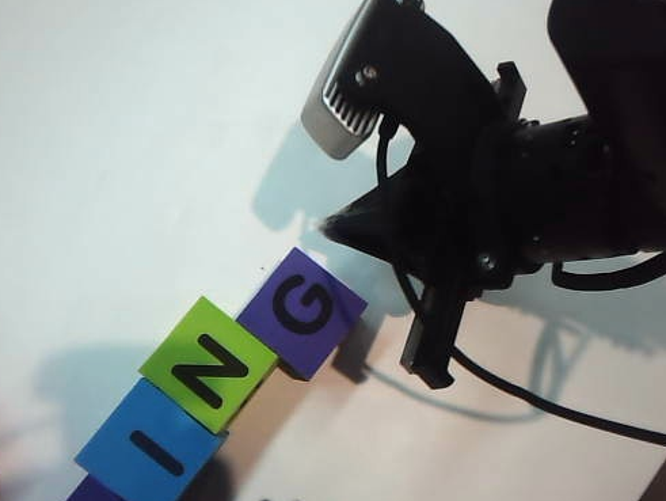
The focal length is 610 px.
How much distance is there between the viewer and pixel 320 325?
31.6 cm

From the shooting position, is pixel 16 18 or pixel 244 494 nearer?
pixel 244 494

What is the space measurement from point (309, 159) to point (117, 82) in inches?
5.11

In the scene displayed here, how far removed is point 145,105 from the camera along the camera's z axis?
0.39 meters

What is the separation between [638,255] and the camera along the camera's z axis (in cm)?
38.5

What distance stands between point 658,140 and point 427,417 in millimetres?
231

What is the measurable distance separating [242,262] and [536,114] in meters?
0.21

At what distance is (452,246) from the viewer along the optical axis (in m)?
0.25

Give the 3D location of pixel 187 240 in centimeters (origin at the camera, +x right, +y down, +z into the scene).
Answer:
(-8.8, -0.6, 37.4)

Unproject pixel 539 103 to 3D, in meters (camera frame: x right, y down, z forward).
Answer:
(0.135, -0.096, 0.408)

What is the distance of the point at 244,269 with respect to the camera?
372 millimetres

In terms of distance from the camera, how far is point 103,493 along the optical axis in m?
0.29

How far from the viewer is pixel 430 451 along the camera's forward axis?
1.159ft

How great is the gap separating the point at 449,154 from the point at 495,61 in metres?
0.20

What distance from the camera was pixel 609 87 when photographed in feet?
0.53

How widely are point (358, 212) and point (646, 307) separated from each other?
0.668 feet

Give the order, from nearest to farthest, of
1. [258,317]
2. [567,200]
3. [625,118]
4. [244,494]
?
1. [625,118]
2. [567,200]
3. [258,317]
4. [244,494]

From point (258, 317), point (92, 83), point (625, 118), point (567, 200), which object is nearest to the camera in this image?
point (625, 118)

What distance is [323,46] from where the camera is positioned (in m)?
0.41

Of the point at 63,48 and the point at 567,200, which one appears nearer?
the point at 567,200

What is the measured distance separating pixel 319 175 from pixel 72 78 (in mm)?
165

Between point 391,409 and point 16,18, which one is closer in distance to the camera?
point 391,409

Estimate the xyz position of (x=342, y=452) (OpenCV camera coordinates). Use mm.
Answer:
(5, 117, 350)
